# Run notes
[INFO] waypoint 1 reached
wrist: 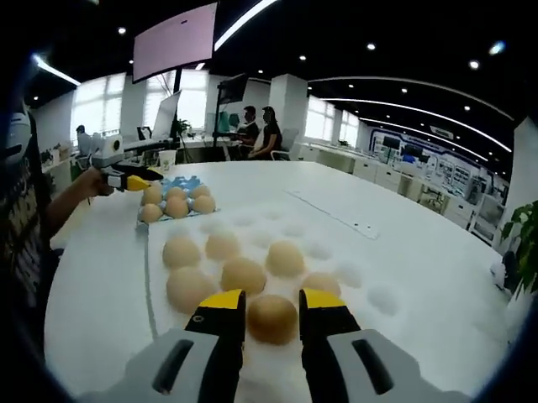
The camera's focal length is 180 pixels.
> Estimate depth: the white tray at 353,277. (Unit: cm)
17.9cm
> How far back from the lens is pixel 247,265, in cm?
15.4cm
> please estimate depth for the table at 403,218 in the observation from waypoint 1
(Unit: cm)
44.1cm
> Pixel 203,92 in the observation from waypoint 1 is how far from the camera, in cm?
365.1cm
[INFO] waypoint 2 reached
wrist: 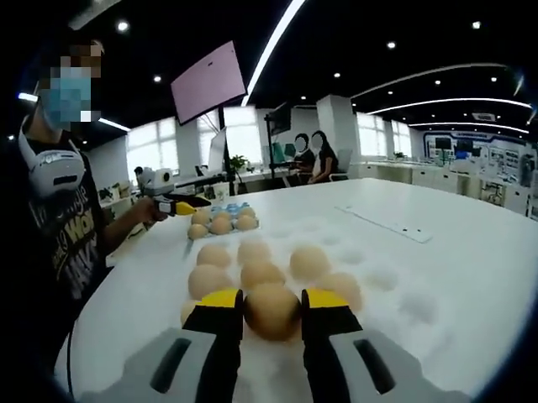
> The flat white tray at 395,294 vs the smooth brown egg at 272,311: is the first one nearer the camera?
nope
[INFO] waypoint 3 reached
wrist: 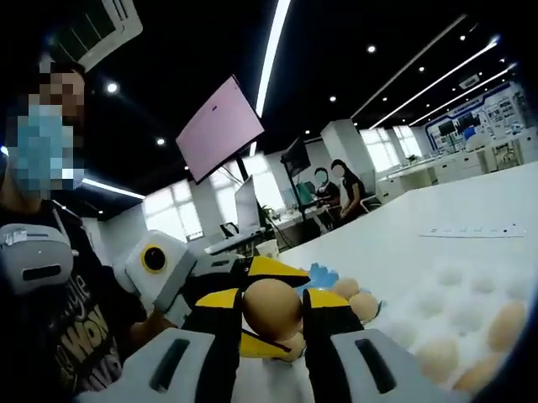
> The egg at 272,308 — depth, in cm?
9.2cm
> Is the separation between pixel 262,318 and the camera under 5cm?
nope
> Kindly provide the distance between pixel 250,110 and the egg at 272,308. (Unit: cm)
78.4cm
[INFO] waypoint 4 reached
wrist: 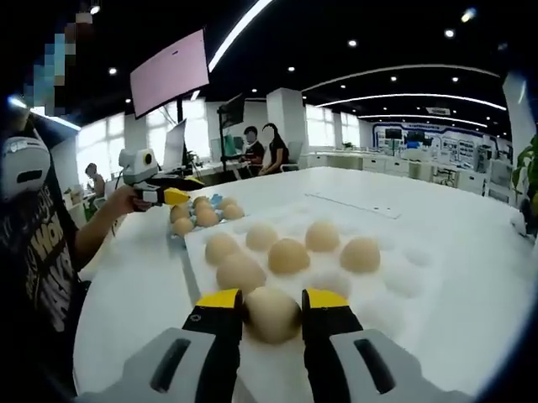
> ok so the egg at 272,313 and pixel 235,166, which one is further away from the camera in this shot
pixel 235,166
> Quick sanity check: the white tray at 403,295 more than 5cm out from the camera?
yep
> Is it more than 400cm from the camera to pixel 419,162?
nope
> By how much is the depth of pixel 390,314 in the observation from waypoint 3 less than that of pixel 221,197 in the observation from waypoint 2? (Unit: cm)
57.1cm
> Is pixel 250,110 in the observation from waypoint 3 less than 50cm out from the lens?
nope
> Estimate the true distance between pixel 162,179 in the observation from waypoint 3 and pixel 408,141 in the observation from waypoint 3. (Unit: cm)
879.0cm
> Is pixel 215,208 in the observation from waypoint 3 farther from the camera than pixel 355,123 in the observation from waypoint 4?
nope
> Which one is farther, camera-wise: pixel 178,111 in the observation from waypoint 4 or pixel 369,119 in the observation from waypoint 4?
pixel 369,119 in the observation from waypoint 4
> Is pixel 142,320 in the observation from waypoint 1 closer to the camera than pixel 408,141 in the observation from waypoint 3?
yep
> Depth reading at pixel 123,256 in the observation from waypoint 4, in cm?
24.4cm
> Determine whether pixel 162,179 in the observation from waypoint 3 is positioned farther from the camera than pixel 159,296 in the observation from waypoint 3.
yep
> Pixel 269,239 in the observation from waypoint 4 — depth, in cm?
20.3cm
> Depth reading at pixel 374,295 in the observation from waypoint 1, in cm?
15.4cm
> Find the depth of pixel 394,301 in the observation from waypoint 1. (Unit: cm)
14.5cm
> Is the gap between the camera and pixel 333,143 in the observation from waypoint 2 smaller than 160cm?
nope
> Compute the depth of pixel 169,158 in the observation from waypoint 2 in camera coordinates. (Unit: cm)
424.7cm
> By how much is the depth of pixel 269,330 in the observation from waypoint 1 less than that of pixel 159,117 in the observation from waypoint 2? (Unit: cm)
370.9cm
